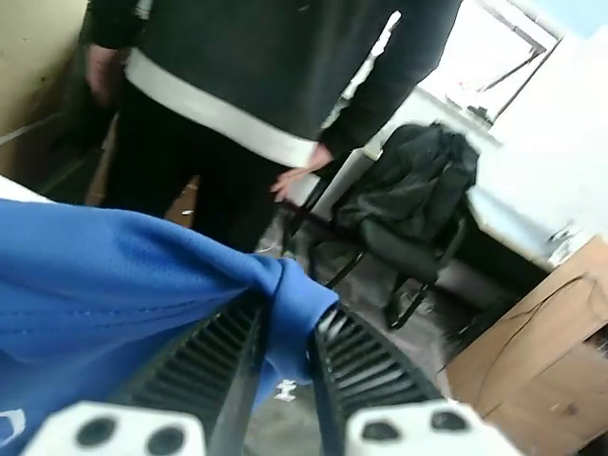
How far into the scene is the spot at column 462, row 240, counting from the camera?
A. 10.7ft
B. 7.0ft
B
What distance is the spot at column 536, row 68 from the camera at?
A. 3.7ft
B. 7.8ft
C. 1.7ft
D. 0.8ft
B
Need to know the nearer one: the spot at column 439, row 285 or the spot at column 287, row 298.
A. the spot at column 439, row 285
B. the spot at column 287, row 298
B
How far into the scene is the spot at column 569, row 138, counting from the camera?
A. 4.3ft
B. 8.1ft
B
